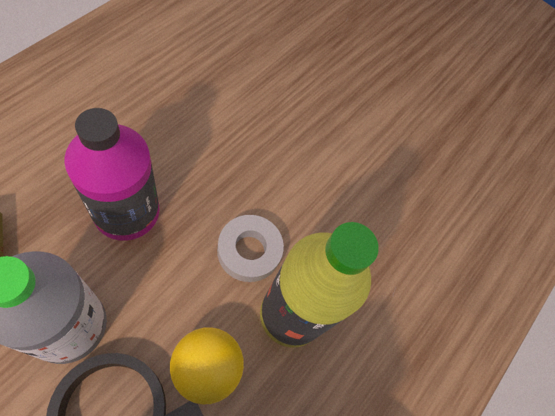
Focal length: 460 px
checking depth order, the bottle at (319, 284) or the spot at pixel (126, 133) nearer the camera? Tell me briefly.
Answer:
Closer: the bottle at (319, 284)
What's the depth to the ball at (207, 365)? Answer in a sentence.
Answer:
It's about 37.0 centimeters away.
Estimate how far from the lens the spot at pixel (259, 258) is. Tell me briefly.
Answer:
Approximately 46.1 centimeters.
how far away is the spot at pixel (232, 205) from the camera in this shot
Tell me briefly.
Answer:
Close to 50.1 centimeters.
